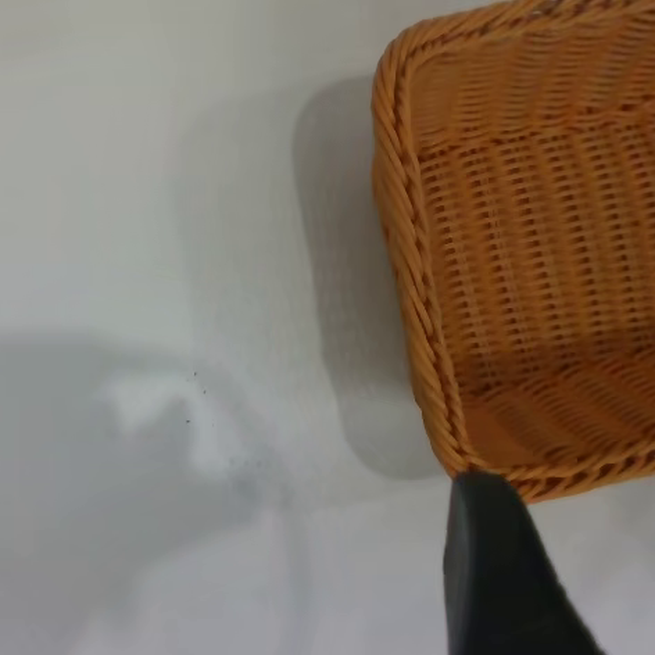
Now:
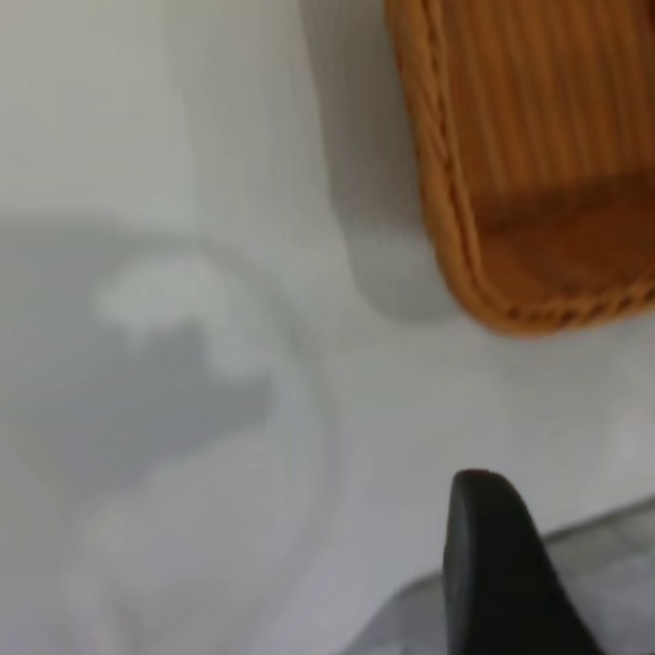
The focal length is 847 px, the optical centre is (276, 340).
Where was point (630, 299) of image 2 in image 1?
[610, 466]
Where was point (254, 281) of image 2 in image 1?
[246, 435]
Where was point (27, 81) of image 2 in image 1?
[38, 246]
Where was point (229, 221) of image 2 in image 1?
[224, 378]
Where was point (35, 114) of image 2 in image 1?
[44, 276]
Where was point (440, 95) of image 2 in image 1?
[425, 272]
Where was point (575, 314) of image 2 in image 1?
[558, 481]
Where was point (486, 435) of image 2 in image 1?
hidden
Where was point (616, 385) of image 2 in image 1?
[601, 545]
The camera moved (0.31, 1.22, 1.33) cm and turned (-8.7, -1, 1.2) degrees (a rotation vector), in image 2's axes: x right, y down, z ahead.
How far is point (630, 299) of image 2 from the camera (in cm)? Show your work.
In image 1: (610, 466)
Lens distortion: small
Without the rotation = (610, 466) rotated by (8.7, 1, -1.2) degrees = (625, 330)
Disparity in y = 330 - 299 = 31 px
Pixels from centre = 330 - 340 = -10 px
Depth = (focal length × move down - pixels from centre × move ahead) / disparity = (847 × 1.22 - (-10) × 1.33) / 31 = (1033.34 - (-13.3)) / 31 = 1046.64 / 31 = 33.8 cm
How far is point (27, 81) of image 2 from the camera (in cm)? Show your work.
In image 1: (38, 246)
Lens distortion: small
Without the rotation = (38, 246) rotated by (8.7, 1, -1.2) degrees = (44, 118)
Disparity in y = 118 - 81 = 37 px
Pixels from centre = 118 - 340 = -222 px
Depth = (focal length × move down - pixels from centre × move ahead) / disparity = (847 × 1.22 - (-222) × 1.33) / 37 = (1033.34 - (-295.26)) / 37 = 1328.6 / 37 = 35.9 cm
